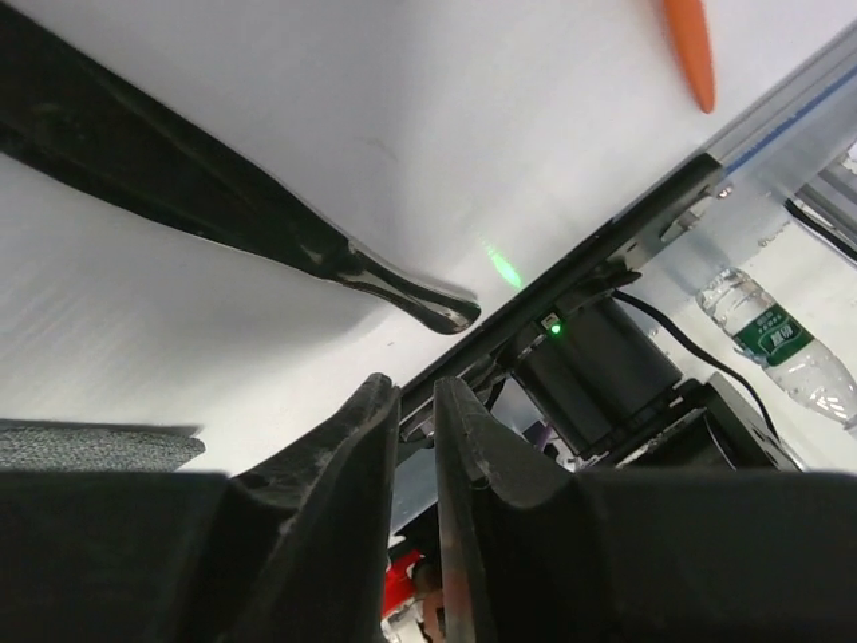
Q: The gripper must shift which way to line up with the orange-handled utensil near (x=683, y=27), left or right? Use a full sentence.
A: The side of the gripper that the orange-handled utensil near (x=683, y=27) is on is the right.
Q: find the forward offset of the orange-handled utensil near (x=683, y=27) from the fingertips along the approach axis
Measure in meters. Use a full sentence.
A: The forward distance from the fingertips along the tool axis to the orange-handled utensil near (x=683, y=27) is 0.05 meters.
